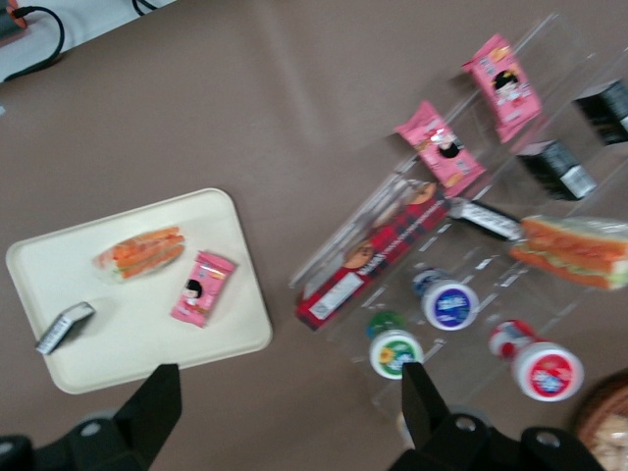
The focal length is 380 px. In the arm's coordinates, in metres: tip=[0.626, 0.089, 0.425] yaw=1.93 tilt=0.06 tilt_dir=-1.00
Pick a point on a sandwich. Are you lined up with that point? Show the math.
Sandwich: at (583, 250)
Spot straight below the gripper: (330, 231)
Error right in the picture: about 0.240 m
Error up in the picture: about 0.009 m (measured in the arm's xy plane; from this camera angle, the point appears below the landing spot)
Picture right, in the arm's axes = (cos(yaw), sin(yaw)) = (cos(1.93), sin(1.93)) = (-0.352, 0.936)
Picture up, in the arm's axes = (-sin(yaw), cos(yaw)) = (-0.936, -0.352)
Move = error right * picture right + error up * picture up = 0.240 * (-0.352, 0.936) + 0.009 * (-0.936, -0.352) = (-0.093, 0.221) m
New position = tip + move = (0.626, 0.089) + (-0.093, 0.221) = (0.533, 0.310) m
Distance to move = sqrt((-0.093)^2 + 0.221^2) = 0.240 m
Lined up (within 0.02 m)? 0.240 >= 0.02, so no
